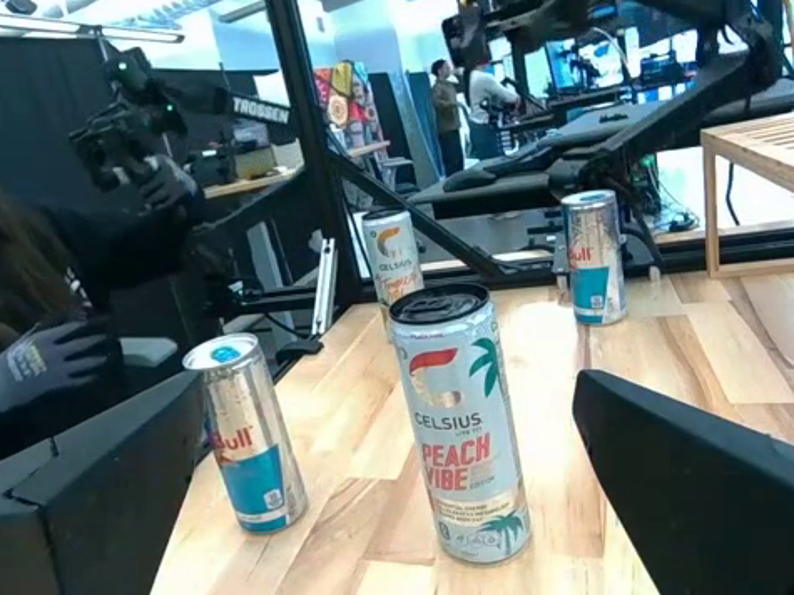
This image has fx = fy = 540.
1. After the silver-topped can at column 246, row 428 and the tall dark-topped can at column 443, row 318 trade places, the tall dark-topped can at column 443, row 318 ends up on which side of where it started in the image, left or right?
left
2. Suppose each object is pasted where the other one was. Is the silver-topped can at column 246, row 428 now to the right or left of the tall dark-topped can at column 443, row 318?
right
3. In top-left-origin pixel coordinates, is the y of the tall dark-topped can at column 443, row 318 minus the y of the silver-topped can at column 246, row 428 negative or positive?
negative
